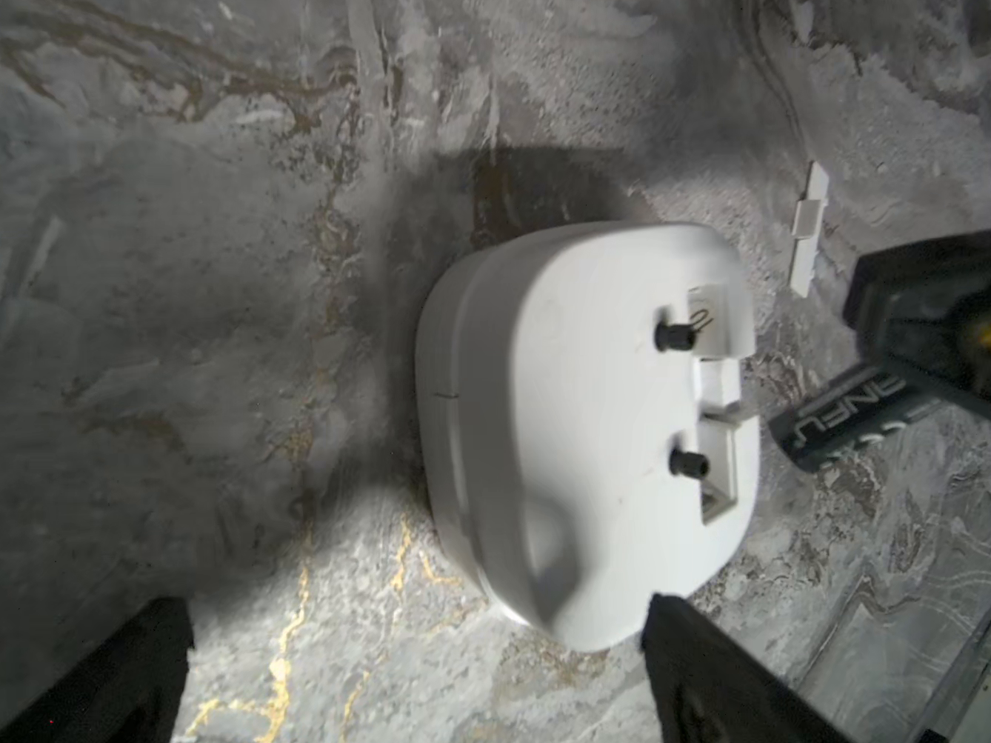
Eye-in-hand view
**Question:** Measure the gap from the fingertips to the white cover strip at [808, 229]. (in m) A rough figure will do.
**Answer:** ~0.24 m

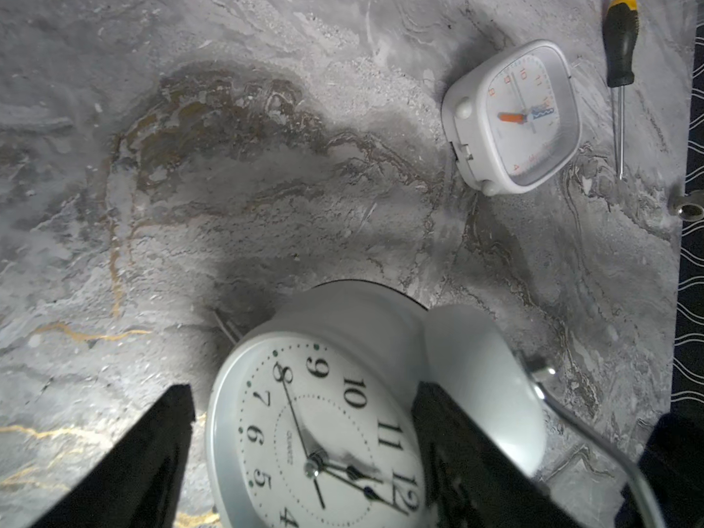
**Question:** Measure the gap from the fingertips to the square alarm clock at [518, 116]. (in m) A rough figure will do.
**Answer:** ~0.25 m

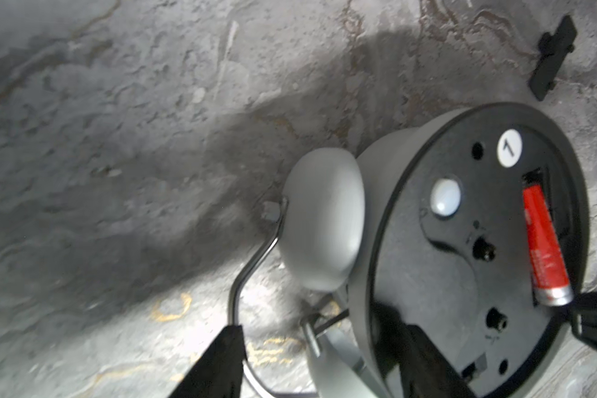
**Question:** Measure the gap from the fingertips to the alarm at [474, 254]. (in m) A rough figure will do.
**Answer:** ~0.06 m

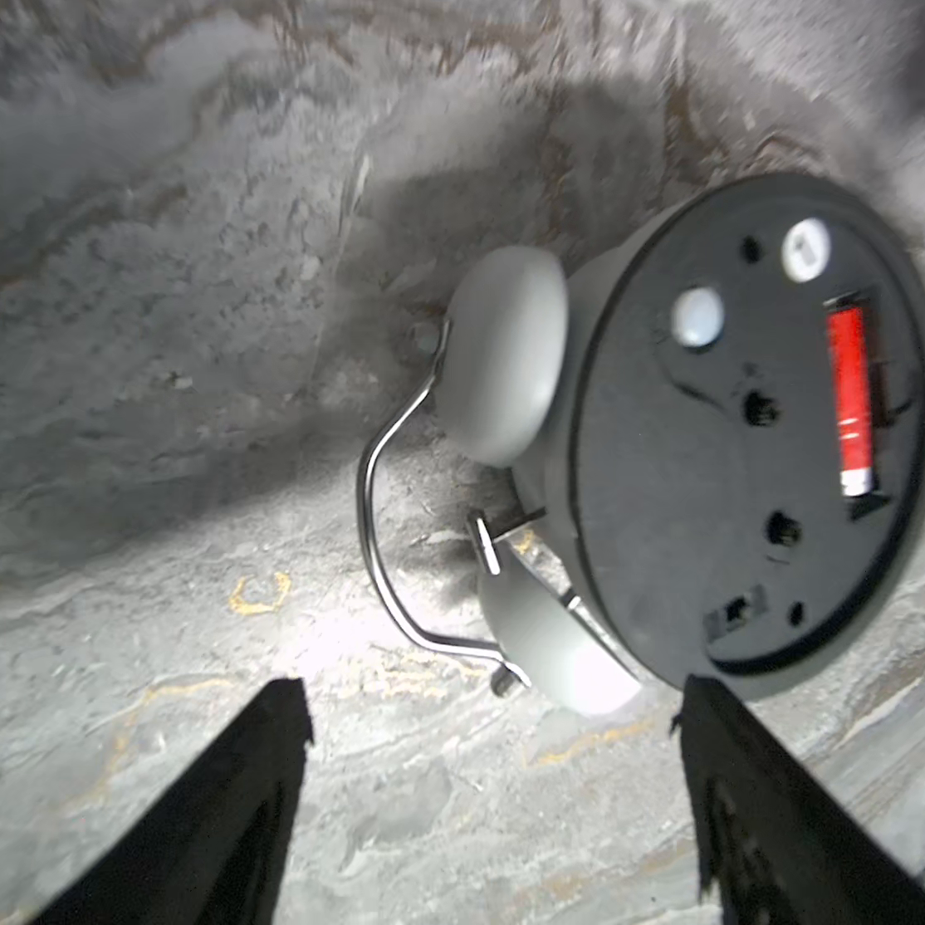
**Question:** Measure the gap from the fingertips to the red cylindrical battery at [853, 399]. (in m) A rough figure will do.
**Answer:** ~0.11 m

